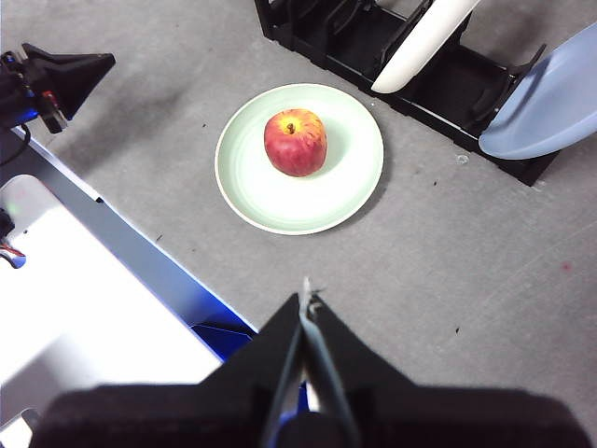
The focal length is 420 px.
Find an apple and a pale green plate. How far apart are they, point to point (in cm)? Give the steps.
Apple: pixel (295, 139), depth ≈ 44.7 cm
Pale green plate: pixel (278, 203), depth ≈ 49.5 cm
Offset across the image ≈ 6.9 cm
Depth offset = 49.5 − 44.7 = 4.8 cm
Straight-line distance = √(offset across the image² + depth offset²) = √(6.9² + 4.8²) = 8.4 cm
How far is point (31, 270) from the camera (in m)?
0.504
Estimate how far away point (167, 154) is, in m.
0.540
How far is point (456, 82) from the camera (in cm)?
52.7
